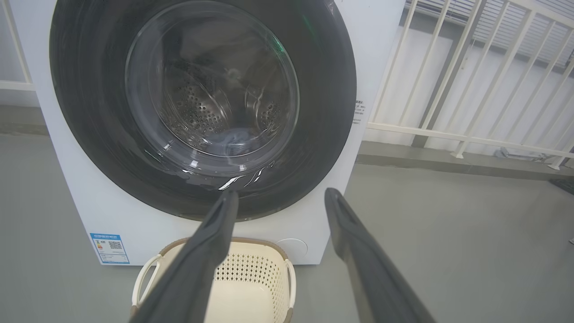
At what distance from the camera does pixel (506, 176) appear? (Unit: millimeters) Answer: 1452
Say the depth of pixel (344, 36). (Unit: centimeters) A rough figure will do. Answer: 31
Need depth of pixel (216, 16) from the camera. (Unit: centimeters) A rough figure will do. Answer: 32
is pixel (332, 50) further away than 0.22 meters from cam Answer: yes
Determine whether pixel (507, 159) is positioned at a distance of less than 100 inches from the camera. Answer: yes
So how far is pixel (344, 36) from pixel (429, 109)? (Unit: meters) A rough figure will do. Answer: 1.35
